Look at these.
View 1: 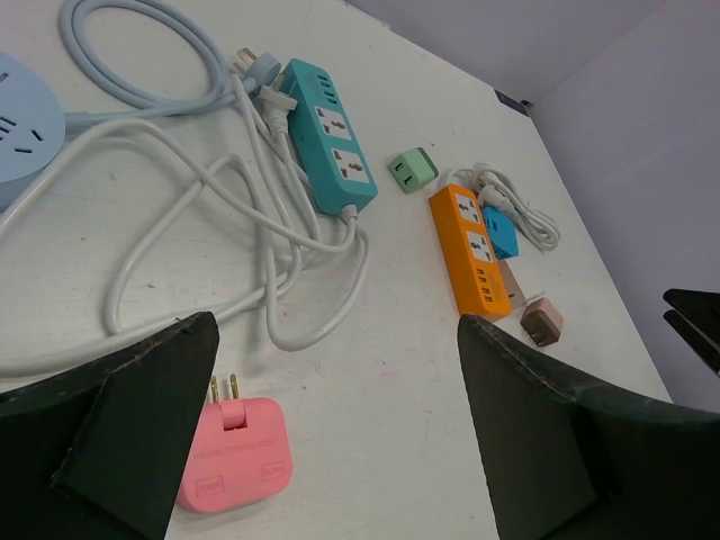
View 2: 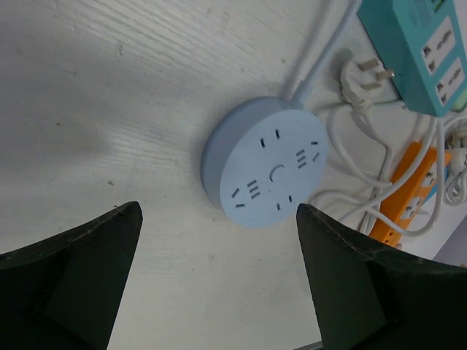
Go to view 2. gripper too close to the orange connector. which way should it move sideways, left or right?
Left
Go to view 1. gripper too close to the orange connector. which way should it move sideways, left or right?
Left
